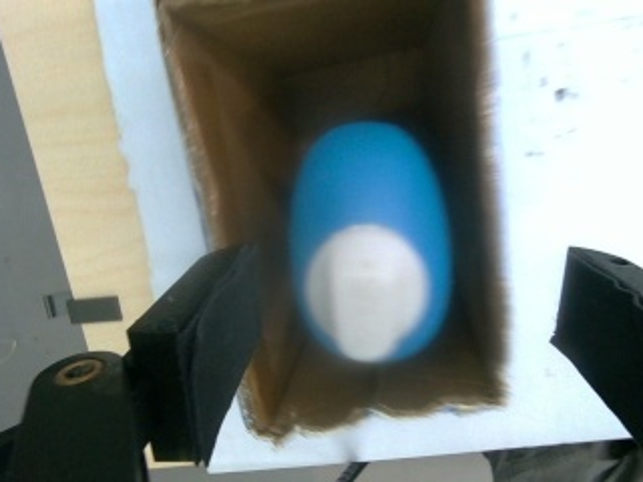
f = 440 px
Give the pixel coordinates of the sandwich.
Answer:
No sandwich in view, so I can't say.
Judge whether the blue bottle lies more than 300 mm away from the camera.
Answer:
No
